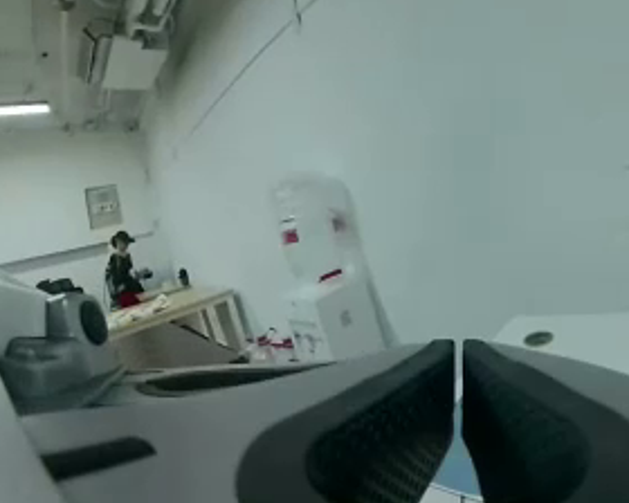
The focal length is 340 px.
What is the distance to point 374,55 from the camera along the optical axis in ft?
3.805

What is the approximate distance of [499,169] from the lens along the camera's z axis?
881 millimetres

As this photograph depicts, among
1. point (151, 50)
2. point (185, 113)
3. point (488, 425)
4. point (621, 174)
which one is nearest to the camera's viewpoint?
point (488, 425)

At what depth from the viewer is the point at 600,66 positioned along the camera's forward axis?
1.785ft

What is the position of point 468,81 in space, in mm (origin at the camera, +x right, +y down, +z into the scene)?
(444, -518, 875)

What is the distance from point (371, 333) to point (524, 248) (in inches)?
32.27

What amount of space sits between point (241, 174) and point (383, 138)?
4.416 feet

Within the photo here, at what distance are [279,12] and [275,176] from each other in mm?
900

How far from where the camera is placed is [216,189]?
110.51 inches

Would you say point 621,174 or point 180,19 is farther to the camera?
point 180,19

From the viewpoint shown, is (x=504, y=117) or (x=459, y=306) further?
(x=459, y=306)

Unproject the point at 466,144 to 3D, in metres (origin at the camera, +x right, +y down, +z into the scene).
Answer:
(0.461, -0.330, 0.952)

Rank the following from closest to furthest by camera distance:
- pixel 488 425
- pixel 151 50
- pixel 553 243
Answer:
pixel 488 425
pixel 553 243
pixel 151 50

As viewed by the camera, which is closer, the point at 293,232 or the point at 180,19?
the point at 293,232

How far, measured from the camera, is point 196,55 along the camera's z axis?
2693 millimetres

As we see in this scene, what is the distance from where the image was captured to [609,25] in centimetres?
48.6

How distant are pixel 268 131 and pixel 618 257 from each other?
5.954 feet

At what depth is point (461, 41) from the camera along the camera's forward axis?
2.786 feet

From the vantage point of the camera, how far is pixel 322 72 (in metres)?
1.434

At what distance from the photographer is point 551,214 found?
788mm

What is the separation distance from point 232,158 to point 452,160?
1.784 metres

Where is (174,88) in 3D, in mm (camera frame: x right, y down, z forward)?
(-1507, -1528, 3337)

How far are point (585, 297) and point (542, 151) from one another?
453 mm
